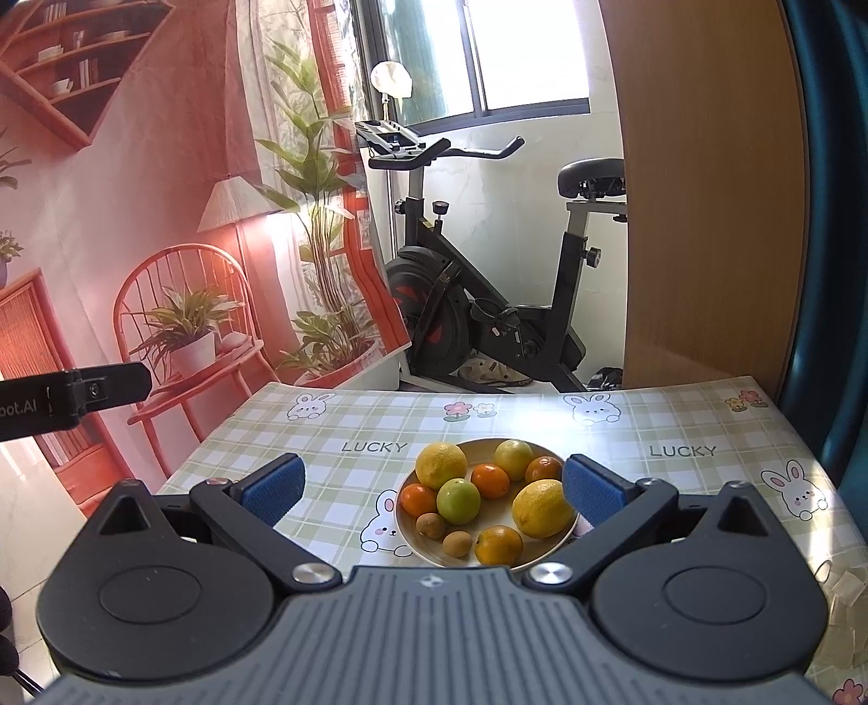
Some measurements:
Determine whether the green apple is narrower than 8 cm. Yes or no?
Yes
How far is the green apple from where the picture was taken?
37.1 cm
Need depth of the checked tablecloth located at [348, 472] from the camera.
48.9 cm
